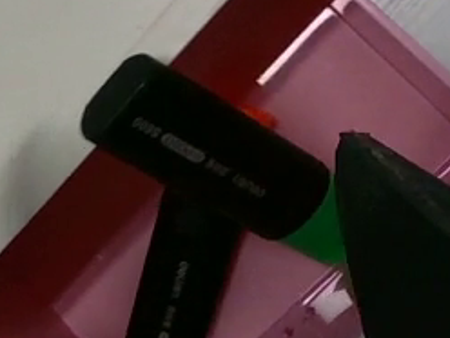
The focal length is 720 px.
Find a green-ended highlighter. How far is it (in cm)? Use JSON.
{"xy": [166, 124], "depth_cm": 16.3}
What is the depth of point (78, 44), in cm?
17.6
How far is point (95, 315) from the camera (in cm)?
25.0
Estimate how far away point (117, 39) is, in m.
0.173
